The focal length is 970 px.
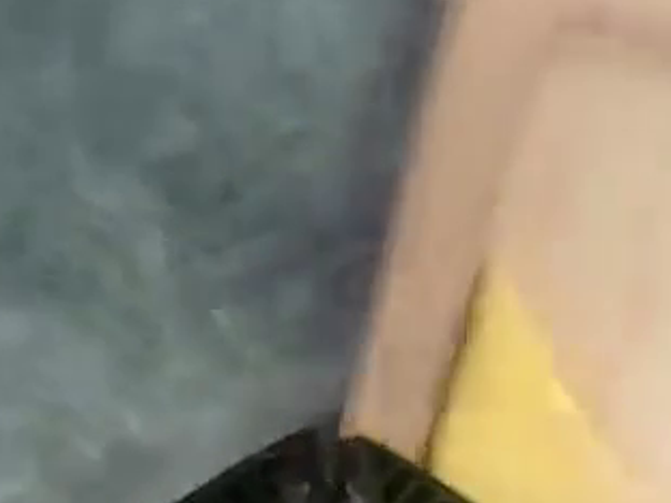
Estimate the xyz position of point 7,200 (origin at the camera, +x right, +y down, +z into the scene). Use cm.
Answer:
(-3.8, -0.6, 11.6)

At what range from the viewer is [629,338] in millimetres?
122

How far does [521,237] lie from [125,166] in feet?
0.156

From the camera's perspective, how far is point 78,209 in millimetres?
116

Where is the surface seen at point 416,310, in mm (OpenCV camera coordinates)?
(10, 7, 120)

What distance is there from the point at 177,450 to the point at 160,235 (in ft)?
0.100

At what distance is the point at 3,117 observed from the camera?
11.2 cm

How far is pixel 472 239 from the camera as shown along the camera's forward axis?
116mm

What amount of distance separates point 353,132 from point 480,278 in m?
0.024

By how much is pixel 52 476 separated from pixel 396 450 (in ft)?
0.150

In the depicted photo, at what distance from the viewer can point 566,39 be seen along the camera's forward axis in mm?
107

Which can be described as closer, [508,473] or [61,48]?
[61,48]

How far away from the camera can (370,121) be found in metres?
0.112

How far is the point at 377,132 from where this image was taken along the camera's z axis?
0.112 metres

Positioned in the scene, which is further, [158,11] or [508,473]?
[508,473]

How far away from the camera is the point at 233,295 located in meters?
0.120

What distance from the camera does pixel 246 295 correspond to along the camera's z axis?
0.120 metres

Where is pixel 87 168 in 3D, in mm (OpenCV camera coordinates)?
(-28, -9, 114)

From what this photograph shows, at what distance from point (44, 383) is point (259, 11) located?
54 millimetres

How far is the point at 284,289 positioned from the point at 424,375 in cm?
2.1
